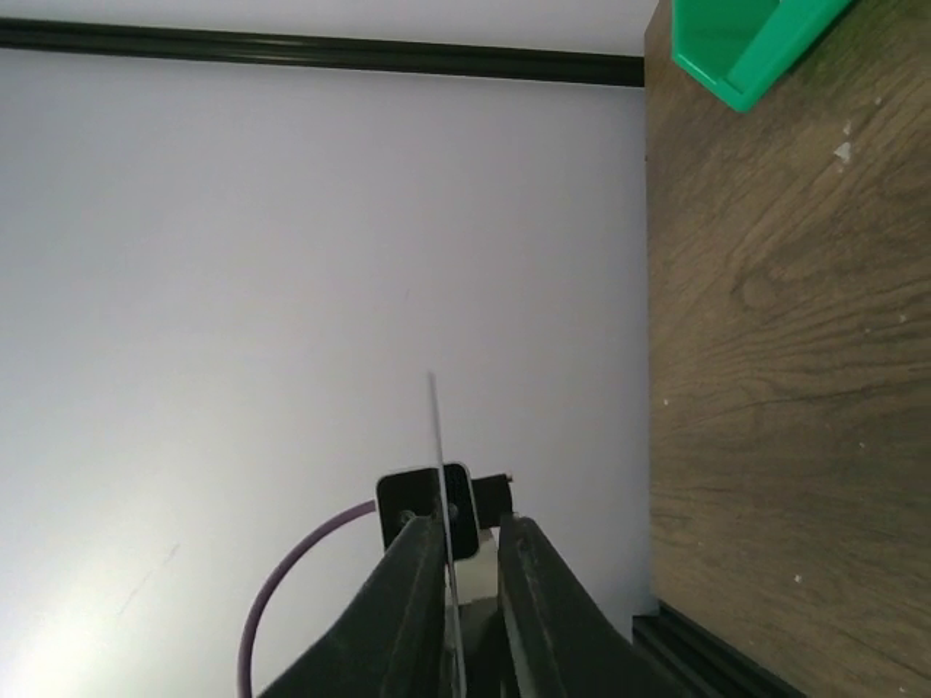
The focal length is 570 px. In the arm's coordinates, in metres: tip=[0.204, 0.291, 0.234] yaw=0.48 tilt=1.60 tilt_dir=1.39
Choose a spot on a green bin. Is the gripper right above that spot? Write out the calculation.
Green bin: at (735, 44)
Spot straight below the gripper: right of the image
Offset right in the image ≈ 0.327 m (measured parallel to the ground, though from here the point appears left of the landing spot)
Offset up in the image ≈ 0.248 m
Image right, in the arm's axes = (cos(yaw), sin(yaw)) = (cos(0.48), sin(0.48)) = (0.887, 0.462)
Image up, in the arm's axes = (-sin(yaw), cos(yaw)) = (-0.462, 0.887)
Move = offset right × image right + offset up × image up = 0.327 × (0.887, 0.462) + 0.248 × (-0.462, 0.887) = (0.175, 0.371) m
Goal = tip + move = (0.204, 0.291) + (0.175, 0.371) = (0.379, 0.662) m
Distance to move = √(0.175² + 0.371²) = 0.410 m
Lined up (within 0.02 m)? 0.410 ≥ 0.02, so no
